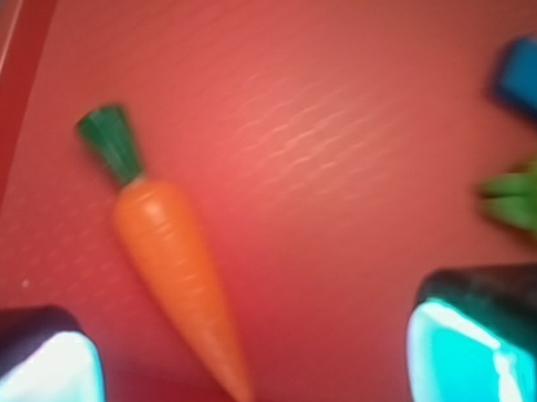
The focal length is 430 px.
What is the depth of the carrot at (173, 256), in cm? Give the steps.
Physical size ≈ 3.1 cm
Edge pixels: (139, 274), (204, 241)
Apparent size = √((204 − 139)² + (274 − 241)²) = 73 px
Depth = focal length × physical size ÷ apparent size = 430 × 3.1 ÷ 73 = 18.3 cm
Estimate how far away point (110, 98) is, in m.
0.197
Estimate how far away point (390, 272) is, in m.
0.200
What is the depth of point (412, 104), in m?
0.210
